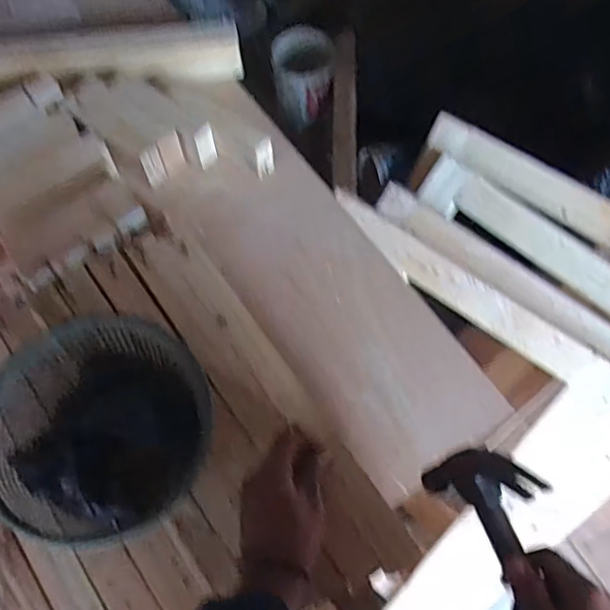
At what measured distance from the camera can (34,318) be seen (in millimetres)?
621

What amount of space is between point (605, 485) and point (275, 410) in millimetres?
654

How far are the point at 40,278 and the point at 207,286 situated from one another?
179 mm

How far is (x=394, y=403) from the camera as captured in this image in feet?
2.121

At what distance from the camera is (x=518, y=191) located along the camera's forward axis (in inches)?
37.83

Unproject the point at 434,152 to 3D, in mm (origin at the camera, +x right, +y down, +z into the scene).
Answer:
(219, -257, 1000)

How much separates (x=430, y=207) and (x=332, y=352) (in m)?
0.439

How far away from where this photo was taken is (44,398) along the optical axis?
59.3cm

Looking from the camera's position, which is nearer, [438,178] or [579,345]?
[579,345]

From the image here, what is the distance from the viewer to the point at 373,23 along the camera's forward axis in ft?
5.617

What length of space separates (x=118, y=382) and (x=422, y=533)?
0.818 metres

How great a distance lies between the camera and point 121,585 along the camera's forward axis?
52.4cm

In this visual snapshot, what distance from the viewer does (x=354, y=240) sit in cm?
72.4

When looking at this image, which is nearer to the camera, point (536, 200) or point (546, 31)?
point (536, 200)

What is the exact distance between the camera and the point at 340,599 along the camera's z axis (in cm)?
110.5

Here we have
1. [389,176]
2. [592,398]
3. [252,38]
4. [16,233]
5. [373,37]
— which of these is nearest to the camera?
[16,233]

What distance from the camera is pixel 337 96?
1.598 m

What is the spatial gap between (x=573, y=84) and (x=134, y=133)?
1.269 m

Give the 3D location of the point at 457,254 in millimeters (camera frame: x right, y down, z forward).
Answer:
(254, -84, 987)

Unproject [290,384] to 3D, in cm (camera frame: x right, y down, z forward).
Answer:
(-1.5, 8.1, 60.0)

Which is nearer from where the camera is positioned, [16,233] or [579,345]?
[16,233]

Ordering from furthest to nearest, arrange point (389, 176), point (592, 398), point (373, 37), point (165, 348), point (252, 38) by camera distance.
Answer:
point (252, 38) → point (373, 37) → point (389, 176) → point (592, 398) → point (165, 348)

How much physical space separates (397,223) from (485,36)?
3.372 ft
